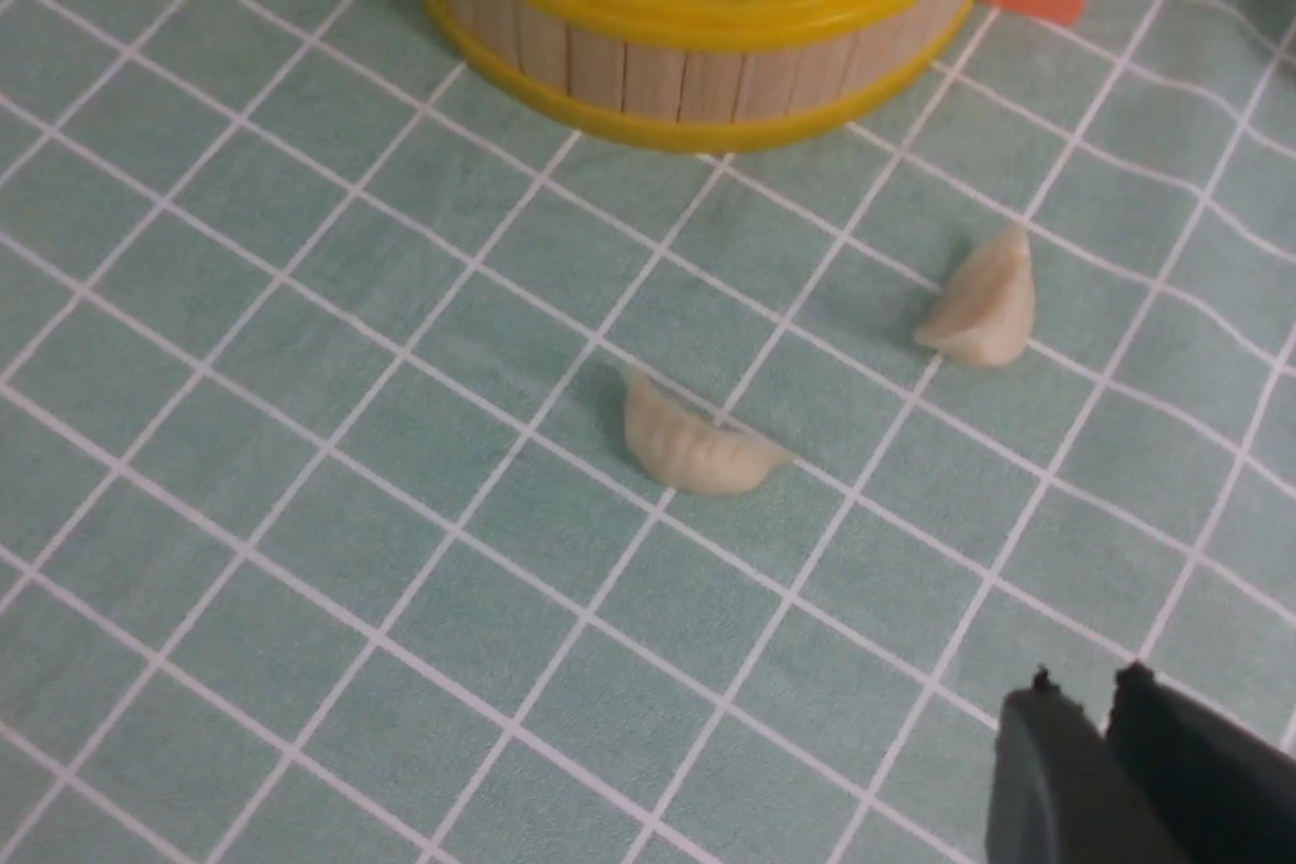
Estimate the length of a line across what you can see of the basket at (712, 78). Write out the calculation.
True size ≈ 15.0 cm
Opposite edges: (484, 76), (917, 76)
Apparent size = 917 − 484 = 433 px
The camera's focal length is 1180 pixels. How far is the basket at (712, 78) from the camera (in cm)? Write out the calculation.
Distance from the camera = focal length × true size ÷ apparent size = 1180 × 15.0 ÷ 433 = 40.9 cm
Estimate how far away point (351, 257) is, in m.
0.392
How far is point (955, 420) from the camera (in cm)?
38.1
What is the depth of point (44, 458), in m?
0.367
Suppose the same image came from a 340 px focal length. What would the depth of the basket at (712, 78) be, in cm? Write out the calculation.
Distance from the camera = focal length × true size ÷ apparent size = 340 × 15.0 ÷ 433 = 11.8 cm
